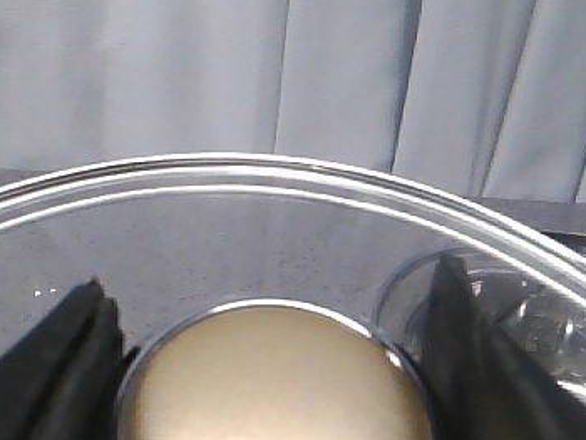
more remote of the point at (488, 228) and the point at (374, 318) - the point at (374, 318)
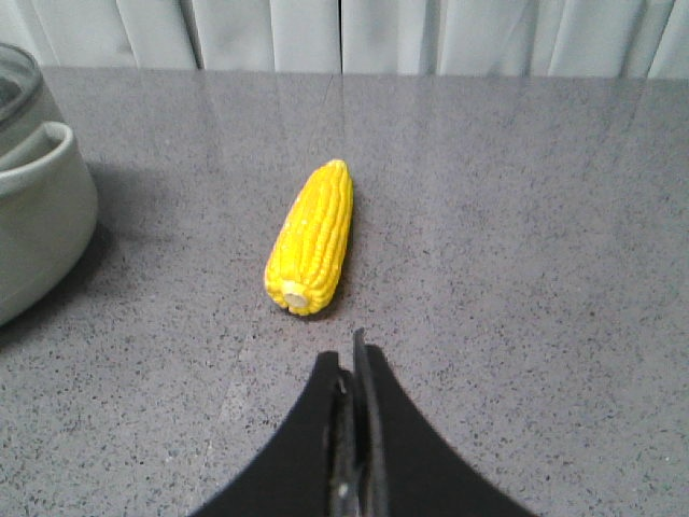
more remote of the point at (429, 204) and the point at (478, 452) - the point at (429, 204)
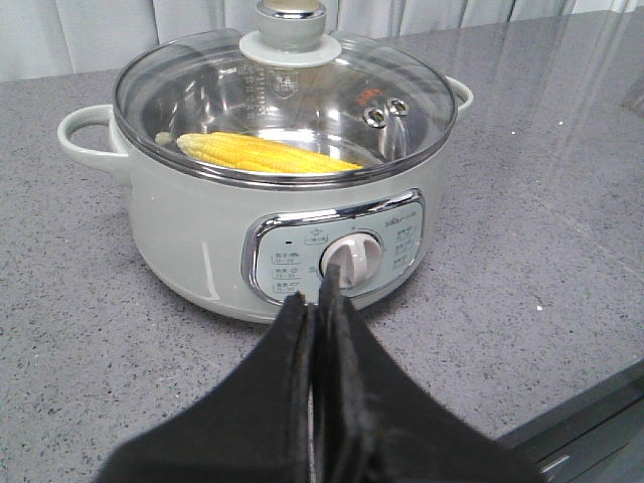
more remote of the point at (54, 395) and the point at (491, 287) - the point at (491, 287)
